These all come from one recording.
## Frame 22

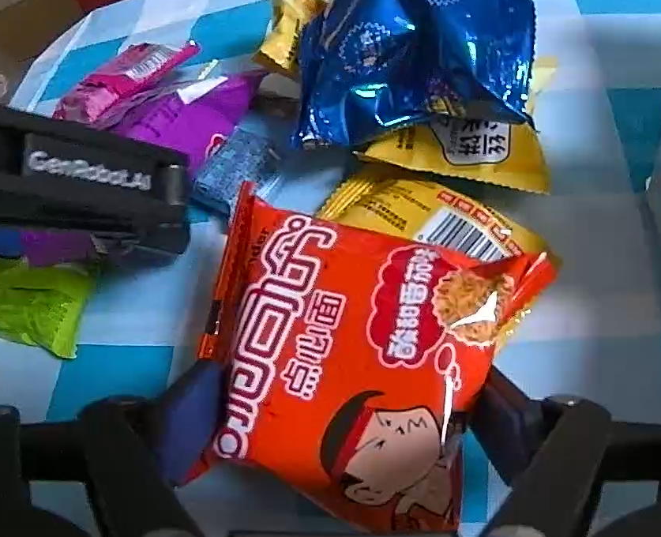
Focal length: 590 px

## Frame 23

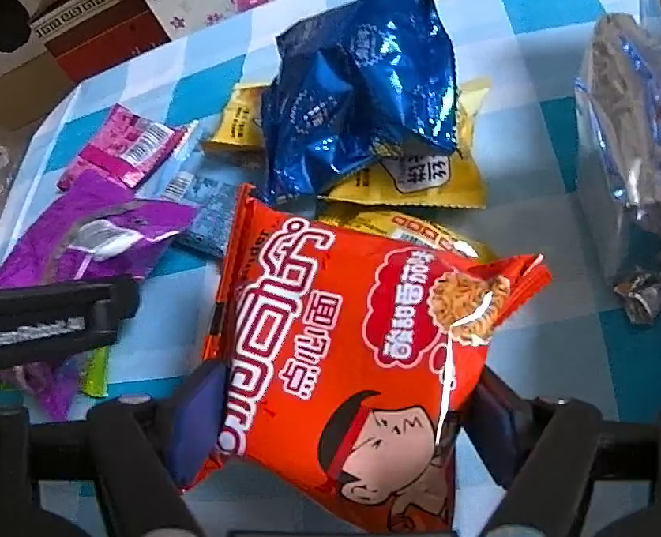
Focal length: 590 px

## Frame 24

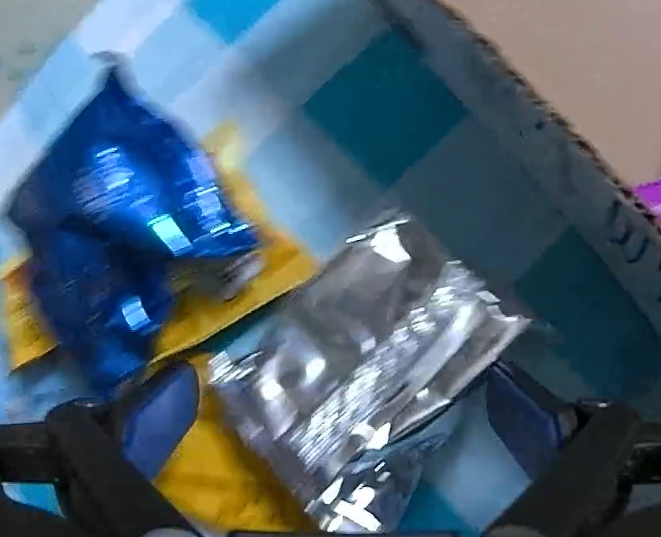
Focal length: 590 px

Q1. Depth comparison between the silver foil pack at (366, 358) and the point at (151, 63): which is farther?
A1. the point at (151, 63)

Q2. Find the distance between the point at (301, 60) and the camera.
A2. around 238 millimeters

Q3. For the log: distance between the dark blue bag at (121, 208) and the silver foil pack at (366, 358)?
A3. around 90 millimeters

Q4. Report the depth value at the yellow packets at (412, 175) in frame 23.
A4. around 239 millimeters

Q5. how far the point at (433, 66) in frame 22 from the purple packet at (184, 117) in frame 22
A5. around 99 millimeters

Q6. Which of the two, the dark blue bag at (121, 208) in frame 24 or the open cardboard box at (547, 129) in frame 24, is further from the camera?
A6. the dark blue bag

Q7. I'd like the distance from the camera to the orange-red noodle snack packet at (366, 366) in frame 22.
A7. around 125 millimeters

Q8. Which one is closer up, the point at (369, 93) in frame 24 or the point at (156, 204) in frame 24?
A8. the point at (156, 204) in frame 24

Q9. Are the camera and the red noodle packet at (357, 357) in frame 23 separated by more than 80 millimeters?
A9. yes

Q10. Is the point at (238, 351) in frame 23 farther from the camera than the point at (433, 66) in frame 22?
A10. no

